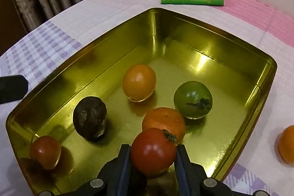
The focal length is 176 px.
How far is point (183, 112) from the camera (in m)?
0.155
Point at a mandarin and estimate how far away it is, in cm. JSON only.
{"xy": [165, 123], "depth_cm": 13.7}
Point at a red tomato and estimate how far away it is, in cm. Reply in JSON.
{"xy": [153, 152], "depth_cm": 10.4}
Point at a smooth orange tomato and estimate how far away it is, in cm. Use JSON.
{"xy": [139, 82], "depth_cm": 16.6}
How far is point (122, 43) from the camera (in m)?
0.212
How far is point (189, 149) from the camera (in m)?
0.154
